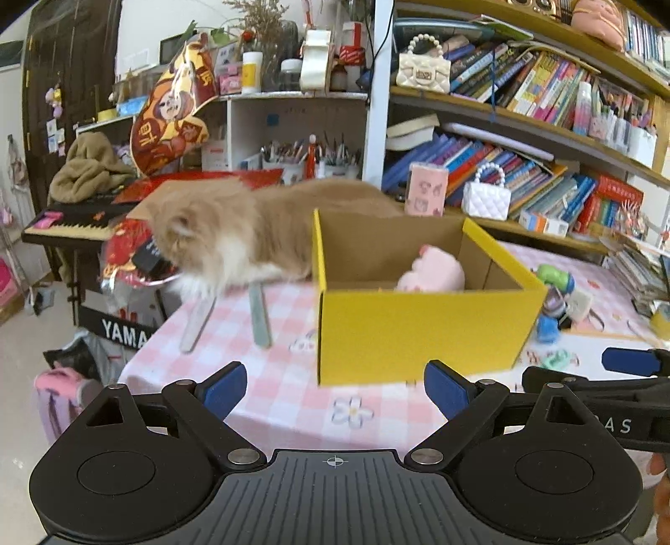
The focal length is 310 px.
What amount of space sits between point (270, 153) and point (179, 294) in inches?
24.32

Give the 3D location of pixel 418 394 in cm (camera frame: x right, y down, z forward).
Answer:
(8.5, 10.9, 30.5)

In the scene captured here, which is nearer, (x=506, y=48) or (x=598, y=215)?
(x=506, y=48)

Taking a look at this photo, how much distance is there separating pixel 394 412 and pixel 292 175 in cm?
71.7

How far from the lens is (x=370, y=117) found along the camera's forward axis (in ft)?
2.06

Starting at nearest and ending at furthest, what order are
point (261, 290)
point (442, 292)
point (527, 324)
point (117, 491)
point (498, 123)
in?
1. point (117, 491)
2. point (442, 292)
3. point (527, 324)
4. point (261, 290)
5. point (498, 123)

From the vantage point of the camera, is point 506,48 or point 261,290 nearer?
point 261,290

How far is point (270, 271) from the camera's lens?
0.46 metres

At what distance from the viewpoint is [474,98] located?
0.61 metres

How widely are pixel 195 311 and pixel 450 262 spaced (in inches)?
13.89

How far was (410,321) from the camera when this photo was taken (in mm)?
271

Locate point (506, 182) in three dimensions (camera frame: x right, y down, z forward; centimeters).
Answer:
(44.5, -27.9, 70.3)

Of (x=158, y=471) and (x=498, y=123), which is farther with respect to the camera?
(x=498, y=123)

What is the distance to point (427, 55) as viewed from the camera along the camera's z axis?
55.2cm

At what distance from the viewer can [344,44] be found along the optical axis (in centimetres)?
64.5

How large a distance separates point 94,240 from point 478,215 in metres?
0.95

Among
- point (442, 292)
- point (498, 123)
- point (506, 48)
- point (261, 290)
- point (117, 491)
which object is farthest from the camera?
point (498, 123)

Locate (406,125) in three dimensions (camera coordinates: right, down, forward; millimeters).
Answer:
(169, -398, 674)

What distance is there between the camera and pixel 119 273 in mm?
501

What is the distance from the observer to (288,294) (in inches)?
17.55

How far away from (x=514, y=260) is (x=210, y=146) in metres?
0.87

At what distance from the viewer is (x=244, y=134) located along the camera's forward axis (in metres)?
0.83

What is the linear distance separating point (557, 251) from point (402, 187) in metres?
0.47
